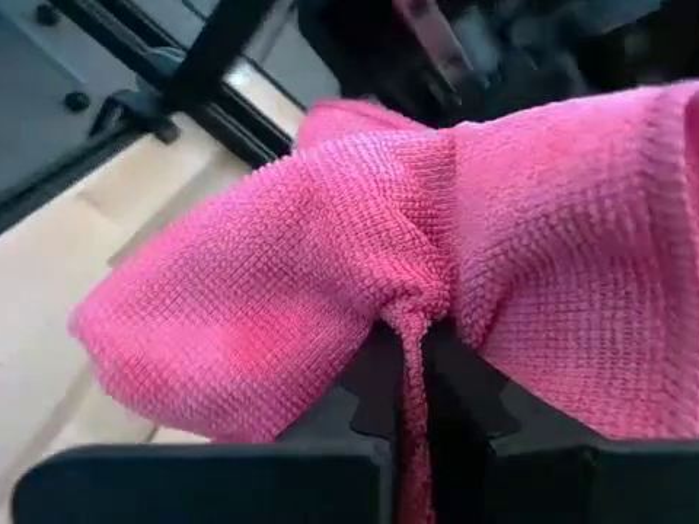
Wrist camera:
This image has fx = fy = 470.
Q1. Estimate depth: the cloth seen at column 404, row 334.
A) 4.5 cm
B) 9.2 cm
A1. B)

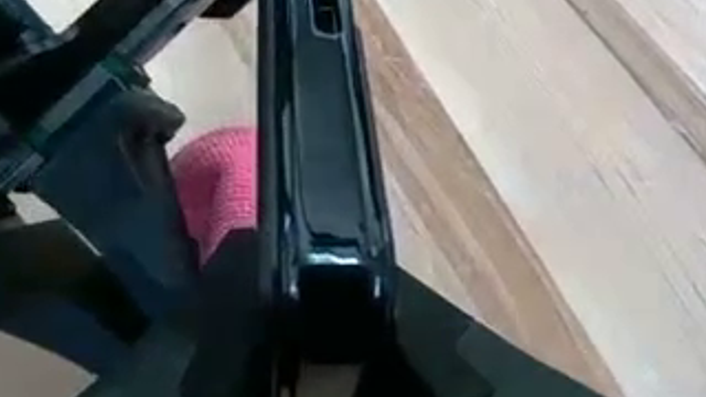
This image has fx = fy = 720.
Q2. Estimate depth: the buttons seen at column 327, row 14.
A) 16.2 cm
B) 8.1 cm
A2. B)

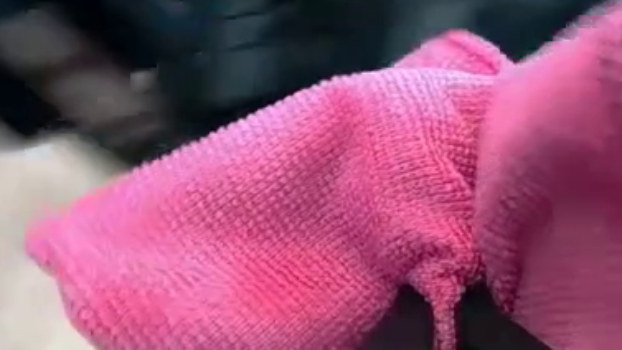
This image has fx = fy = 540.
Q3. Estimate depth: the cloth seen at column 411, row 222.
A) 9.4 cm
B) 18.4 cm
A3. A)

